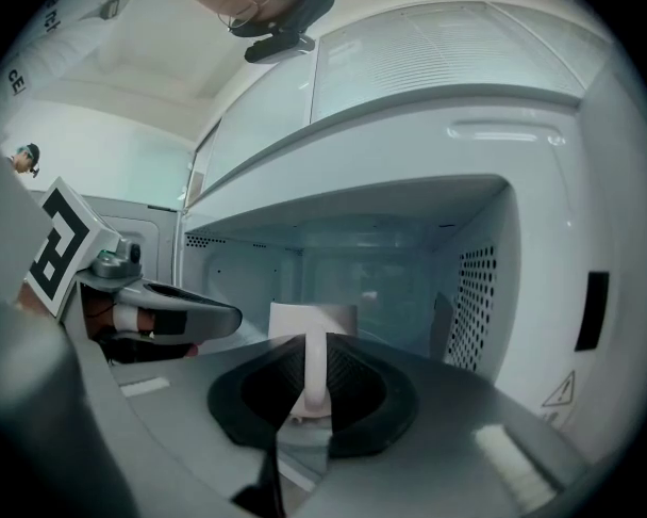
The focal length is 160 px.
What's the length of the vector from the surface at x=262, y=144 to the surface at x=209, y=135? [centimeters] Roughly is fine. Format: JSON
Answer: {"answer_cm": 186}
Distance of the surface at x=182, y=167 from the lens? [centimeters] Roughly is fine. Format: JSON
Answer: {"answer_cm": 176}
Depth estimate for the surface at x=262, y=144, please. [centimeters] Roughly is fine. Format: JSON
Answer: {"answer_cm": 72}
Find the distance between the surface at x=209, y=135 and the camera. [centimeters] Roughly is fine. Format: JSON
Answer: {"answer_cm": 159}
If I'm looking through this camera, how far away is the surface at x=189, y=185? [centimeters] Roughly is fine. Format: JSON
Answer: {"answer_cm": 189}
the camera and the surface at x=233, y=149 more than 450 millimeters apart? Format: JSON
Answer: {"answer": true}
